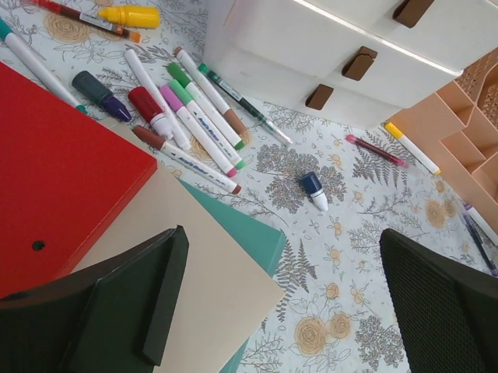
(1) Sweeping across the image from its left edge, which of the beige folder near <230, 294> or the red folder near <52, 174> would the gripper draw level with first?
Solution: the red folder
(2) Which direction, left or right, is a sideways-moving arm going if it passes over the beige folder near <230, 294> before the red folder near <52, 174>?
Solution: left
